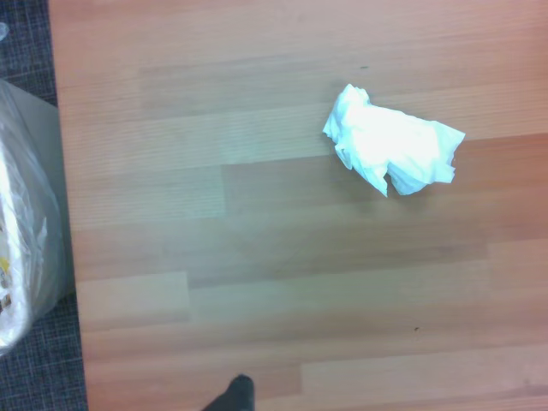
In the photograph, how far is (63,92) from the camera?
1.349 feet

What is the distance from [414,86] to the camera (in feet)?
1.35

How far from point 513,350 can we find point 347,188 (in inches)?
7.34

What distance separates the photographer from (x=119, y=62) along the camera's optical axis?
41.1 centimetres

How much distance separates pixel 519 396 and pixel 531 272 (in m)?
0.10

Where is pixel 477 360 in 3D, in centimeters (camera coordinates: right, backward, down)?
(15.8, -41.6, 12.2)

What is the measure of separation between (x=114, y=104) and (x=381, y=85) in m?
0.21

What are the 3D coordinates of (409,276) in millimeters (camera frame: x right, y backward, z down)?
(104, -415, 55)

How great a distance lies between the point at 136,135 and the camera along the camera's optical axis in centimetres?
41.2

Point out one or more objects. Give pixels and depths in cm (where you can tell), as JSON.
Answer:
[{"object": "tissue", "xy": [393, 153], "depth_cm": 37.5}, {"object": "trash bin", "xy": [21, 232]}]

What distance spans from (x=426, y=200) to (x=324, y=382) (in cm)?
16.8

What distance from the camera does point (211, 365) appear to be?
1.364 feet

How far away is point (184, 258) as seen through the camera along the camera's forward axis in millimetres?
413

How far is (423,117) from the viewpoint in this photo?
41.1 centimetres

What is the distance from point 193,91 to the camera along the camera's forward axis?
41.2 cm
